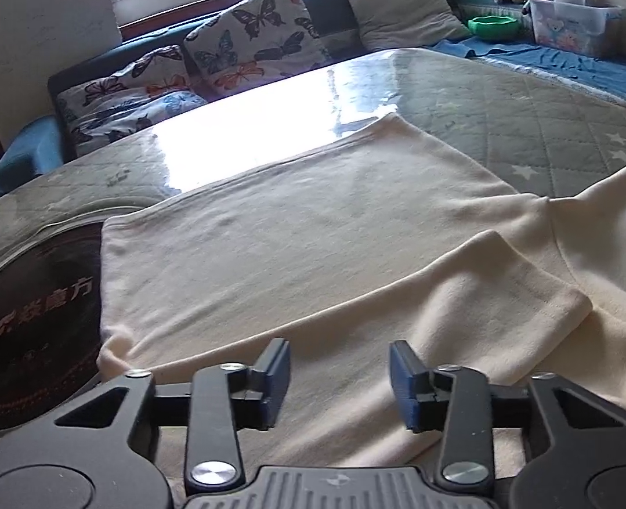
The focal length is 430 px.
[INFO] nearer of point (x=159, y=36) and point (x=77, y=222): Point (x=77, y=222)
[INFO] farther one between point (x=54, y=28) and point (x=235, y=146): Point (x=54, y=28)
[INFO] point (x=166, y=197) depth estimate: 374 mm
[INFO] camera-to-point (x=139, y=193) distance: 394 mm
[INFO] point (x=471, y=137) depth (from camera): 356 mm
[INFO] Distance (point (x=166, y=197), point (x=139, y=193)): 42 mm
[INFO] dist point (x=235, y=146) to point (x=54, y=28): 1862 mm
